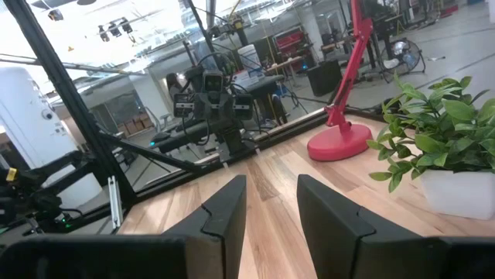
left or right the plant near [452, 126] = right
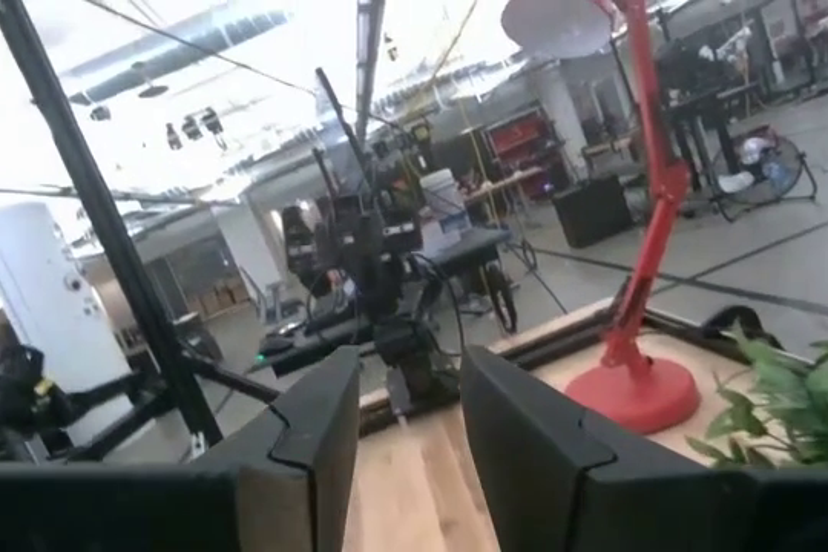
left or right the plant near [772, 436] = right
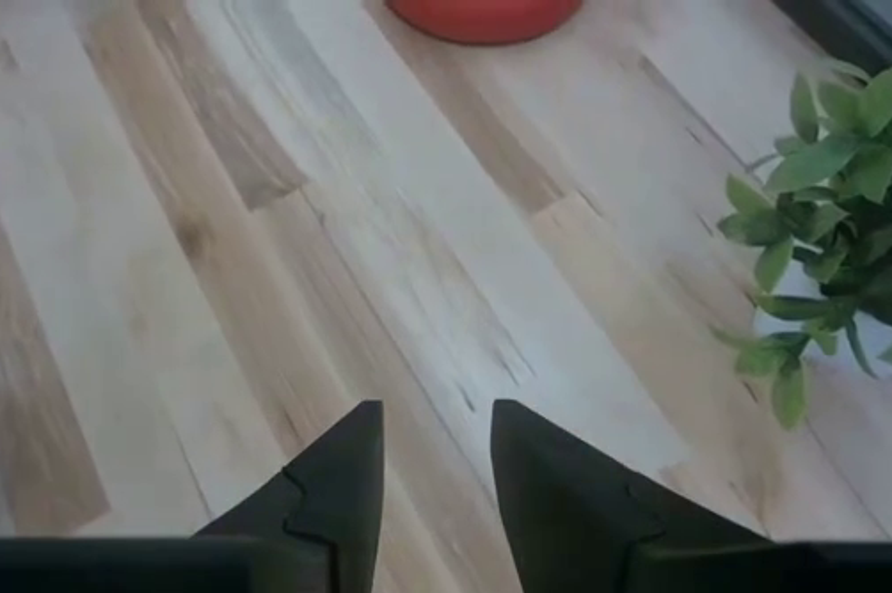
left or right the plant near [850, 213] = right
